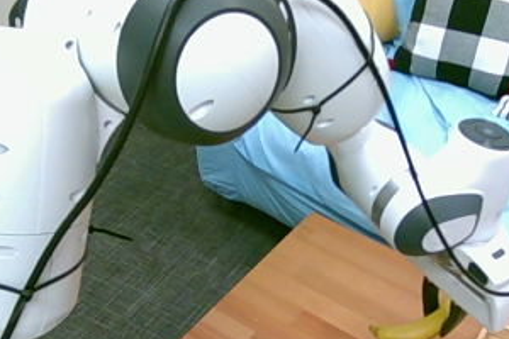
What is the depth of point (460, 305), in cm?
92.7
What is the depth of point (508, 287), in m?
0.84
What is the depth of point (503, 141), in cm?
75.0
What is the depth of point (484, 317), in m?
0.88
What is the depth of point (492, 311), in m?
0.85
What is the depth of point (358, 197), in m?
0.79
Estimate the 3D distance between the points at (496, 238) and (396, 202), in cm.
17.1
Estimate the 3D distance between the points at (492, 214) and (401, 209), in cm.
13.1
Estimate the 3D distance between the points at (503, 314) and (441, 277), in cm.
10.2
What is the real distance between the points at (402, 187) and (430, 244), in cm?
7.0
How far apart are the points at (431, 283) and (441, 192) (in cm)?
25.3
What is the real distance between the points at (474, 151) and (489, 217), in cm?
10.0
